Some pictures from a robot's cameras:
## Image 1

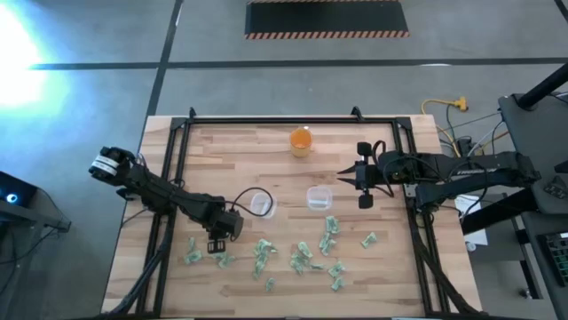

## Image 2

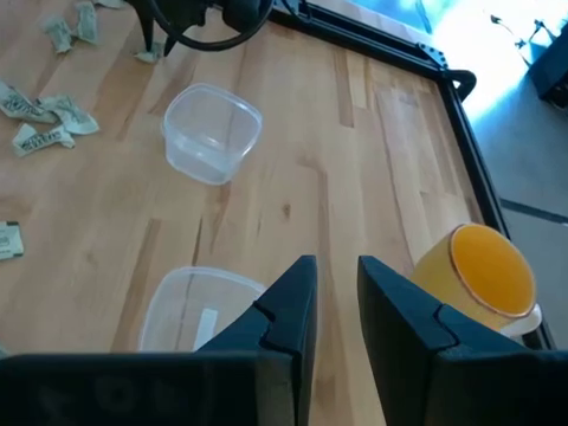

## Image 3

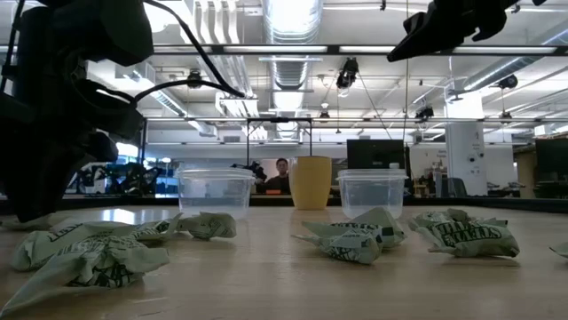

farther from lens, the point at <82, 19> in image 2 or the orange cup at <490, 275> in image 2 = point at <82, 19> in image 2
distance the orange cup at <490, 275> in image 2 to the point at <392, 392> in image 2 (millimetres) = 291
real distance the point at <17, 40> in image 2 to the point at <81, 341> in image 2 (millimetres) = 335
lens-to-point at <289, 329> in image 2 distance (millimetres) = 65
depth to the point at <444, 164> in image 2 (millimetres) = 542
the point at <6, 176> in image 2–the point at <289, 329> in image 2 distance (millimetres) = 354
